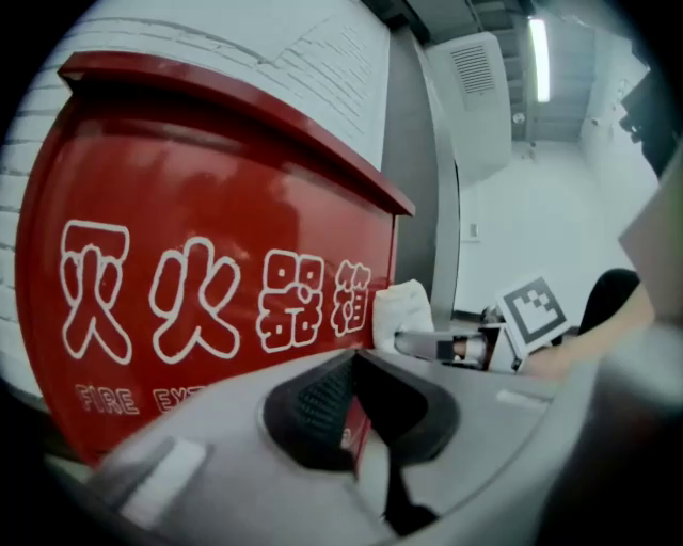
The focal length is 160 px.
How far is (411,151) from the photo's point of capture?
42.4 centimetres

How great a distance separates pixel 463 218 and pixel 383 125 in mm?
2483

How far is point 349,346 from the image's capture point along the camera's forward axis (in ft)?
0.506

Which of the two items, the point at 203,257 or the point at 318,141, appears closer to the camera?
the point at 203,257

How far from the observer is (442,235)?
15.31 inches

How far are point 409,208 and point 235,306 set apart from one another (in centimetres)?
22.0

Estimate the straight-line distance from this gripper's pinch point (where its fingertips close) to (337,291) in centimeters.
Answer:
4.7

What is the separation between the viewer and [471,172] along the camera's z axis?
2074 millimetres

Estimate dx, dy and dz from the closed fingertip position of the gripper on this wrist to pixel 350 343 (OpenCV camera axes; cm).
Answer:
(-0.3, 2.1, 4.5)

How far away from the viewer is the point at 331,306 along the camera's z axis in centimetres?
13.3

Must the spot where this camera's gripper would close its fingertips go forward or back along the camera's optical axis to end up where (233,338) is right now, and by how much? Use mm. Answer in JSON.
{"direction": "back", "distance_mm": 32}

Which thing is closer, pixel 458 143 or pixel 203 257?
pixel 203 257

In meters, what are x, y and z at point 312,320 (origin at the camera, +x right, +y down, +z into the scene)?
(-0.026, 0.038, 0.119)

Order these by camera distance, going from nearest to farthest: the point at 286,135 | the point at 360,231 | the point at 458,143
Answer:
1. the point at 286,135
2. the point at 360,231
3. the point at 458,143

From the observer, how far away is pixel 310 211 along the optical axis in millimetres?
113

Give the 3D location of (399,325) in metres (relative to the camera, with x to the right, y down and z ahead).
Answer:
(0.066, 0.067, 0.186)

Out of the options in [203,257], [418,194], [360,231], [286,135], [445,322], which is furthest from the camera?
[445,322]

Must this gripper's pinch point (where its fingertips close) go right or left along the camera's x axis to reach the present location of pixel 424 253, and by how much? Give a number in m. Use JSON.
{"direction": "right", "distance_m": 0.187}

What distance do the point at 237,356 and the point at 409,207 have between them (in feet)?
0.785

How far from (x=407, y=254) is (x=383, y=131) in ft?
1.694

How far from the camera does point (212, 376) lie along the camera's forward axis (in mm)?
68

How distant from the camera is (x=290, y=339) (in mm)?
106

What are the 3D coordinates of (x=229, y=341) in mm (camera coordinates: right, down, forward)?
(-67, 41, 77)

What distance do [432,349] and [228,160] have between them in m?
0.235

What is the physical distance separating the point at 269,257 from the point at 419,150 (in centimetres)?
55.2

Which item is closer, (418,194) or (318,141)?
(318,141)

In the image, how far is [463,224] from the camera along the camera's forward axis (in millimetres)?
2219
